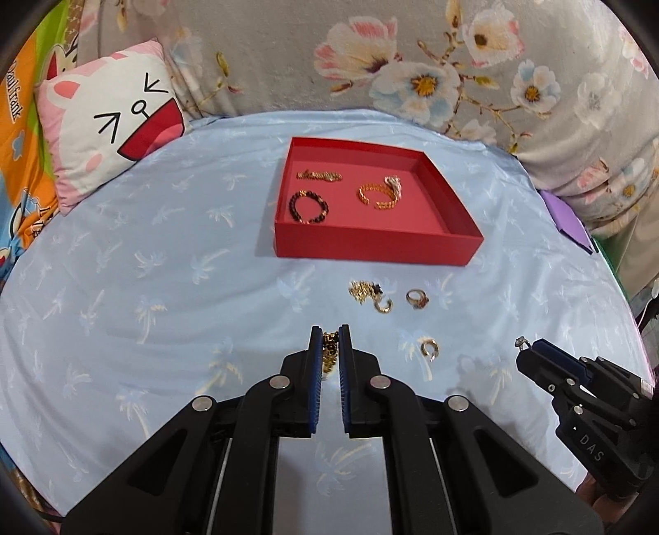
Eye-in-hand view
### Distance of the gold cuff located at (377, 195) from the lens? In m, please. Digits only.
0.377

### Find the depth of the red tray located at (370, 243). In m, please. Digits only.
0.263

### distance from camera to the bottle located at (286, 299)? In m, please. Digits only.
not in frame

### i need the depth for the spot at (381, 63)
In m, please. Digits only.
0.426

